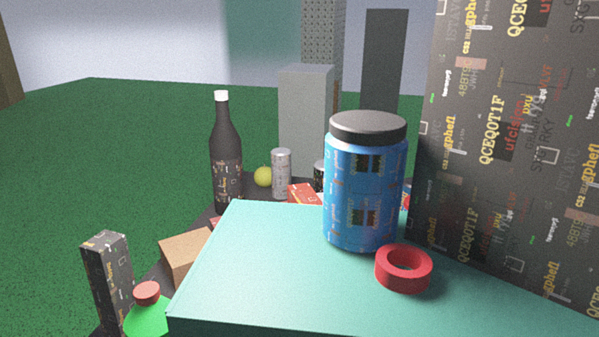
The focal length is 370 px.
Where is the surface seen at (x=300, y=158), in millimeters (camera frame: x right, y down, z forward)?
(6, -58, 2076)

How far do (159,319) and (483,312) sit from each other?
0.36 meters

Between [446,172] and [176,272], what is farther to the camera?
[176,272]

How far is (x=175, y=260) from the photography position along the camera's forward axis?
0.67 meters

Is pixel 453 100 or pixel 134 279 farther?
pixel 134 279

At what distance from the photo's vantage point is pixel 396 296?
0.33 meters

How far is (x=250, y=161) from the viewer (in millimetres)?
2877

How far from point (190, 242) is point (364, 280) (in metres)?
0.47

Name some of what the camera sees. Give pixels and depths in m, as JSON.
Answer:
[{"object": "bottle", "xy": [225, 157], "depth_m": 0.850}, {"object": "box", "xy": [109, 279], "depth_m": 0.502}, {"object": "can", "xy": [281, 172], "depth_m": 0.955}]

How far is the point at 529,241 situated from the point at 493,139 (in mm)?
93

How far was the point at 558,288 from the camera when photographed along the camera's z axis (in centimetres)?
31.5

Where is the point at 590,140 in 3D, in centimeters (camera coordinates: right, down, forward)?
(21.1, -2.1, 26.9)

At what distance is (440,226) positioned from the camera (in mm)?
371

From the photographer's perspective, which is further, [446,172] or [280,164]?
[280,164]

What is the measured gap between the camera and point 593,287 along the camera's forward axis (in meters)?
0.30

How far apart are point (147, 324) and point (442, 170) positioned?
38.6cm

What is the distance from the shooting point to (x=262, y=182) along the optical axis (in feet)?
3.38

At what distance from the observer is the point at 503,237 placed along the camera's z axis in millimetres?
332
